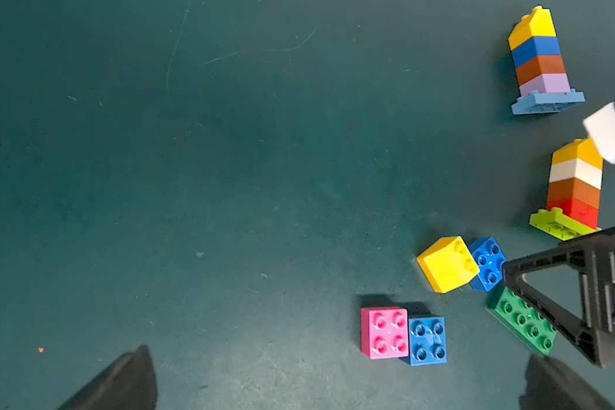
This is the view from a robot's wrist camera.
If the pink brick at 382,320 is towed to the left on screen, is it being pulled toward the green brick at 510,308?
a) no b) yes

a

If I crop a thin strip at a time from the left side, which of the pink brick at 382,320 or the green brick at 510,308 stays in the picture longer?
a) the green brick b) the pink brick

a

